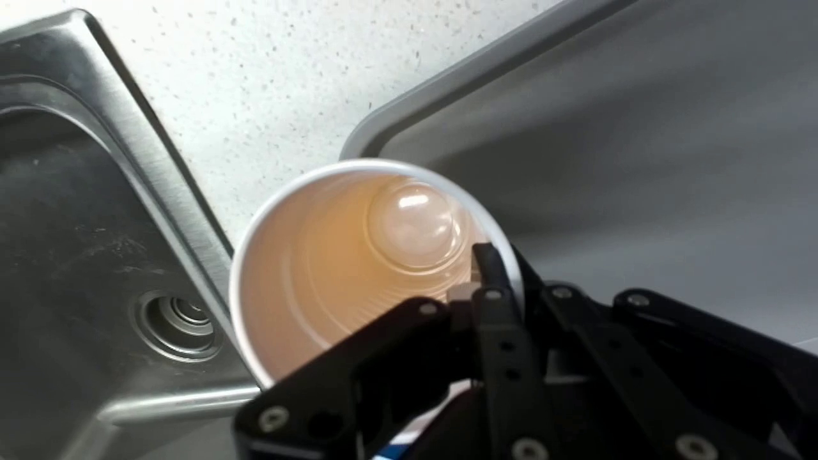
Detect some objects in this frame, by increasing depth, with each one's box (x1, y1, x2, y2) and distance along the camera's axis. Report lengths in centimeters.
gray plastic tray: [342, 0, 818, 352], 26.4 cm
stainless steel sink: [0, 11, 258, 460], 59.2 cm

